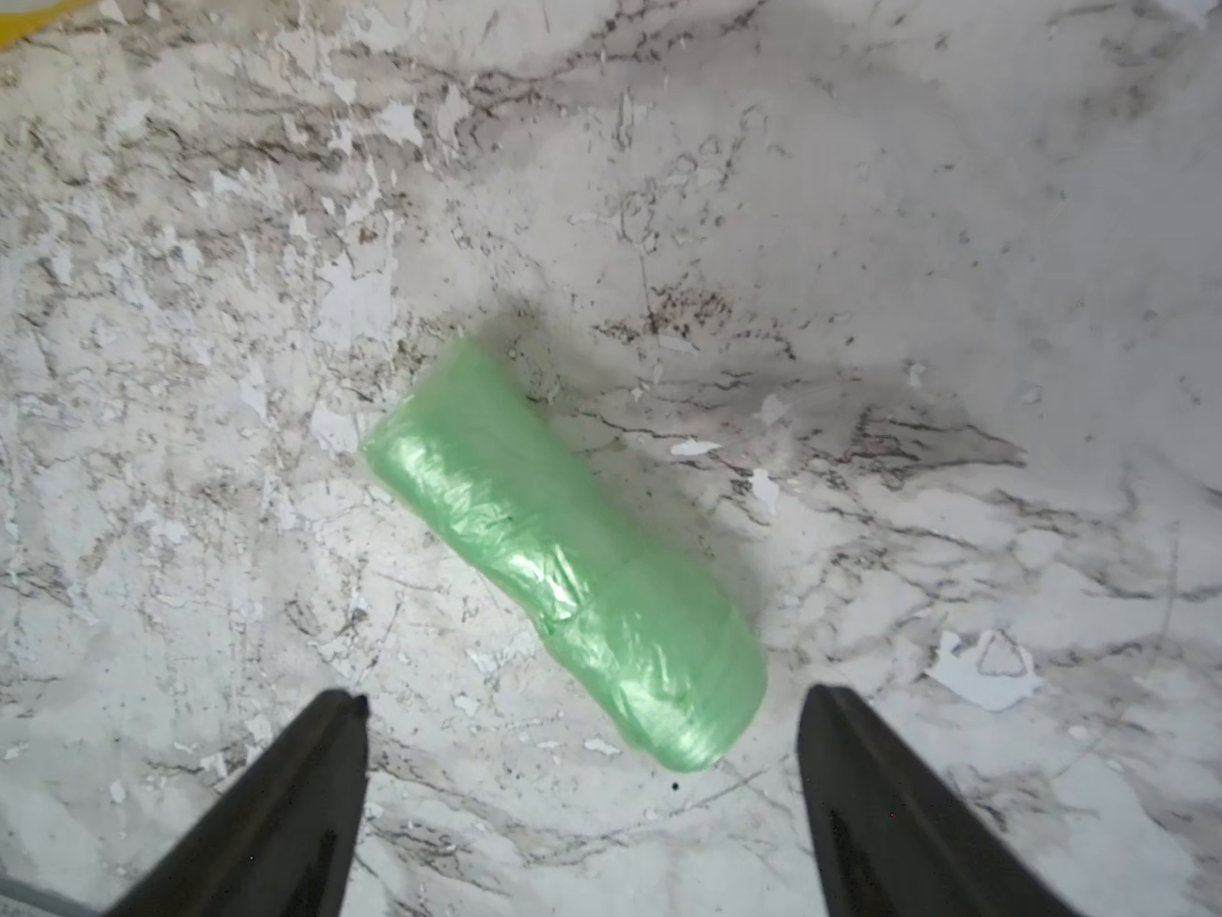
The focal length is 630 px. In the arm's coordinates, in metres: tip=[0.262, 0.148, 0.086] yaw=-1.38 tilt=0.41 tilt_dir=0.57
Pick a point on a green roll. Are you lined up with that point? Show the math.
Green roll: pixel (634, 620)
Where the gripper would land: (604, 593)
Error right in the image ≈ 0.007 m
Error up in the image ≈ -0.005 m
Image right, in the arm's axes = (cos(yaw), sin(yaw)) = (cos(-1.38), sin(-1.38)) = (0.190, -0.982)
Image up, in the arm's axes = (-sin(yaw), cos(yaw)) = (0.982, 0.190)
Move = error right * image right + error up * image up = 0.007 * (0.190, -0.982) + (-0.005) * (0.982, 0.190) = (-0.004, -0.008) m
Target = tip + move = (0.262, 0.148) + (-0.004, -0.008) = (0.258, 0.140) m
Length of the move = sqrt((-0.004)^2 + (-0.008)^2) = 0.009 m
Lined up (within 0.02 m)? 0.009 < 0.02, so yes
